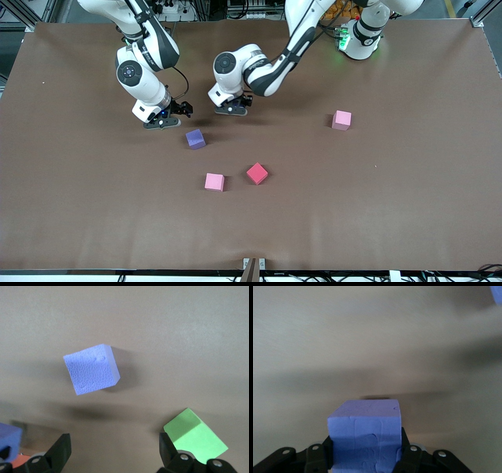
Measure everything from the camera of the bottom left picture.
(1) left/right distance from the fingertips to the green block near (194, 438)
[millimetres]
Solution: Best guess: 111 mm right.
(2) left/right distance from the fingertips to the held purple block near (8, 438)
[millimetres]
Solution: Best guess: 167 mm left.
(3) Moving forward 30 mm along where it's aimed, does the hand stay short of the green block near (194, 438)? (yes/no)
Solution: yes
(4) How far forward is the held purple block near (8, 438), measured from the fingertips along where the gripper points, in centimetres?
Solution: Looks like 6.2 cm.
